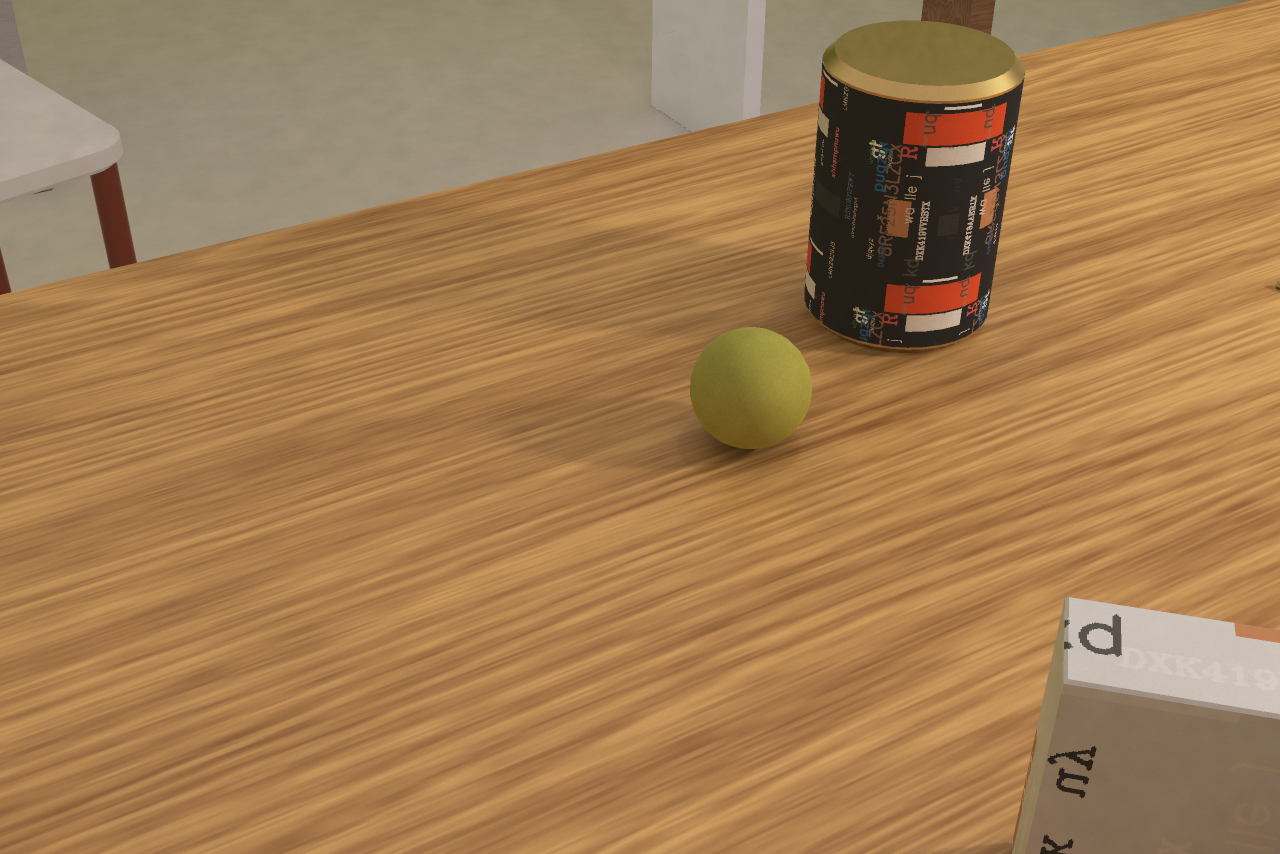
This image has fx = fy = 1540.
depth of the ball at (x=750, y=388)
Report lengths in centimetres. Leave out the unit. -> 51.9
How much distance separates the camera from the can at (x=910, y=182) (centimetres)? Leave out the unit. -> 55.6
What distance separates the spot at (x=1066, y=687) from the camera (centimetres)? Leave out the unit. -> 33.1
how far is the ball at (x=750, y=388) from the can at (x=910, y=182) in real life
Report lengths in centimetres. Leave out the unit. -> 10.4
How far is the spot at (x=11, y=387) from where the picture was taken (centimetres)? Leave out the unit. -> 57.6
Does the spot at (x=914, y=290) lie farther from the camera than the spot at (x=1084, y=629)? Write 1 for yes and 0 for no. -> 1
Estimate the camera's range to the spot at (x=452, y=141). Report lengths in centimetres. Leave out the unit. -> 262.2
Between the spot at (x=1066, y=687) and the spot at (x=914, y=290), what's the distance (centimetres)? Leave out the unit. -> 27.2
